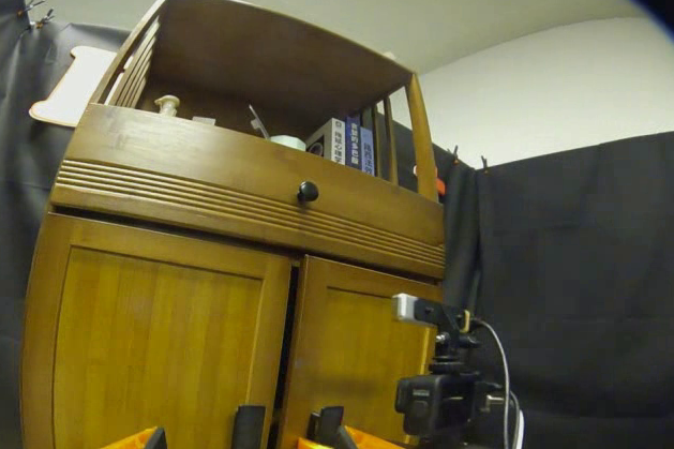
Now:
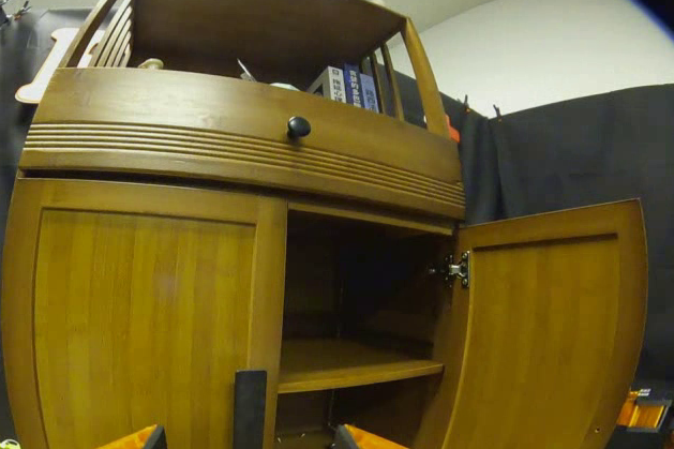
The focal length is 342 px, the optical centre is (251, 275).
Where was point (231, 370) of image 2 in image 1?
[233, 404]
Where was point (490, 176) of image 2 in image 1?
[470, 228]
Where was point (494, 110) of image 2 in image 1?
[481, 162]
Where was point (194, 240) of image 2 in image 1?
[208, 289]
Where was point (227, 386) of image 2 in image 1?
[228, 417]
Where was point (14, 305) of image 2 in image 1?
[37, 335]
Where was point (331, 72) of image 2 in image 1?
[334, 124]
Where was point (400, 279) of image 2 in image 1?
hidden
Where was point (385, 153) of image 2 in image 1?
[379, 216]
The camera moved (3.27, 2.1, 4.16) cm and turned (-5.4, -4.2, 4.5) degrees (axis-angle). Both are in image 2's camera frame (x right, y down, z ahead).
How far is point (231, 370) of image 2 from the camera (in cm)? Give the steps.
Match in image 1: (233, 404)
Lens distortion: too large to triangulate
Estimated depth ≈ 30.1 cm
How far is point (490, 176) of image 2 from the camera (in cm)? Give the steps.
Match in image 1: (470, 228)
Lens distortion: too large to triangulate
Estimated depth ≈ 96.8 cm
